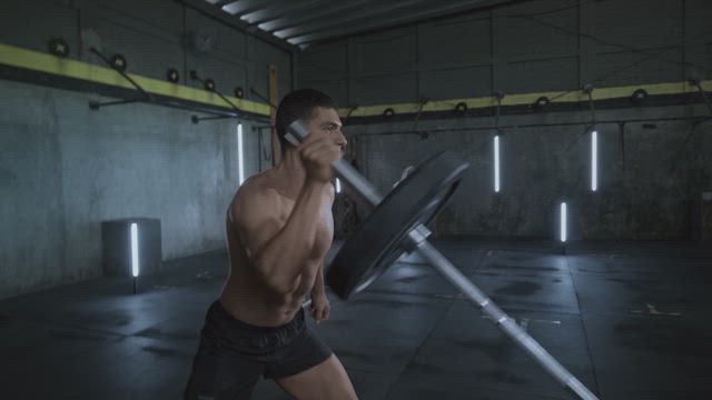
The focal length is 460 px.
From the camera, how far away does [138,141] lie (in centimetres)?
722

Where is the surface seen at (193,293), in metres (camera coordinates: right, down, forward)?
(-1.95, 1.13, 5.46)

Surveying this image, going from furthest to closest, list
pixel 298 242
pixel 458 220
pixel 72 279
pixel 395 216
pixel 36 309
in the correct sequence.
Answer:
1. pixel 458 220
2. pixel 72 279
3. pixel 36 309
4. pixel 298 242
5. pixel 395 216

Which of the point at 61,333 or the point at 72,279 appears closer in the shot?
the point at 61,333

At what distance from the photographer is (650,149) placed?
927 cm

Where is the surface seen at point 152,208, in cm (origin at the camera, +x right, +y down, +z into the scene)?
(-335, 14, 752)

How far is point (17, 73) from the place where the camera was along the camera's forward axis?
5480mm

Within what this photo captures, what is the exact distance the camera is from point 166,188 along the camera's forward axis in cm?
780

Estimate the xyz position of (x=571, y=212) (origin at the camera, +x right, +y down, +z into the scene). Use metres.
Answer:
(4.08, 0.24, 8.65)

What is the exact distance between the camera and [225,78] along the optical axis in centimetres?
930

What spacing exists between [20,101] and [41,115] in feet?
0.92

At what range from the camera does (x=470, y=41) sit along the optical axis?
1028 centimetres

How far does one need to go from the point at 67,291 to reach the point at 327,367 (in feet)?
17.7

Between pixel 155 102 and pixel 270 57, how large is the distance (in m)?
4.27

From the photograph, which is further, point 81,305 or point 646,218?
point 646,218

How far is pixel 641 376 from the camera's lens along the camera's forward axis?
10.0 ft

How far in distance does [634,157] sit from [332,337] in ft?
27.3

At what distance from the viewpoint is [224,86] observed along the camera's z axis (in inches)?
366

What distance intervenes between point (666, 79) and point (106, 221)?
1044 cm

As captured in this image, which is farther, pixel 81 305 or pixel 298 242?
pixel 81 305

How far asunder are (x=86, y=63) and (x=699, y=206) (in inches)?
427

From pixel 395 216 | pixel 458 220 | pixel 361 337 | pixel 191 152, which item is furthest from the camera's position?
pixel 458 220

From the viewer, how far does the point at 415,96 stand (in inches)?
423
